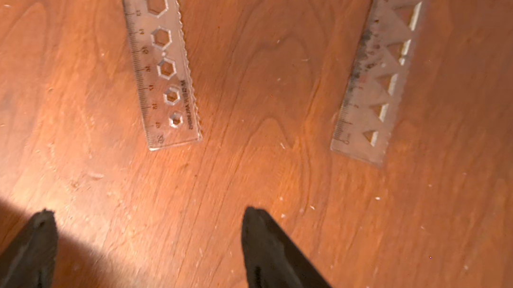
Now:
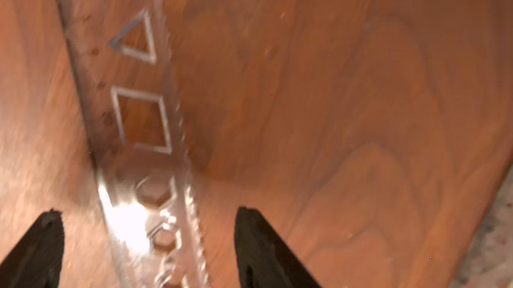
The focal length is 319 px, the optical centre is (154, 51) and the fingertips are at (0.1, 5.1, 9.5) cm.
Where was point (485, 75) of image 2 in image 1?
out of view
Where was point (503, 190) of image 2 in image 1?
[372, 13]
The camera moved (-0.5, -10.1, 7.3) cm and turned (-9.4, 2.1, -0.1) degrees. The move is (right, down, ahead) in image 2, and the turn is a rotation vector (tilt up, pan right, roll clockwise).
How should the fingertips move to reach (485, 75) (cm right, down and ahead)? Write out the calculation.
In image 1: out of view, so can't triangulate
Depth ≈ 11.1 cm
Right of the camera = (x − centre x) × depth ÷ focal length = (485 − 154) × 11.1 ÷ 319 = 11.5 cm
Down from the camera = (y − centre y) × depth ÷ focal length = (75 − 51) × 11.1 ÷ 319 = 0.8 cm
From the fingertips = (right, down, depth) − fingertips = (11.5, 0.8, 11.1) − (0.1, 5.1, 9.5) = (11.4, -4.3, 1.6) cm
Between the fingers? no
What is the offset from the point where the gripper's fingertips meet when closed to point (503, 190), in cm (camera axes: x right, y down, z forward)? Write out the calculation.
In image 1: (372, 13)
Lens distortion: small
Corrected for the turn = (372, 13) rotated by (9.4, -2.1, 0.1) degrees = (362, -40)
Parallax in y = -40 − 190 = -230 px
Pixels from centre = -40 − 51 = -91 px
Depth = (focal length × move down − pixels from centre × move ahead) ÷ parallax = (319 × (-10.1) − (-91) × 7.3) ÷ (-230) = (-3221.9 − (-664.3)) ÷ (-230) = -2557.6 ÷ (-230) = 11.1 cm
Right of the camera ≈ 12.2 cm
Down from the camera ≈ 4.6 cm
From the fingertips = (right, down, depth) − fingertips = (12.2, 4.6, 11.1) − (0.1, 5.1, 9.5) = (12.1, -0.5, 1.6) cm
Between the fingers? no
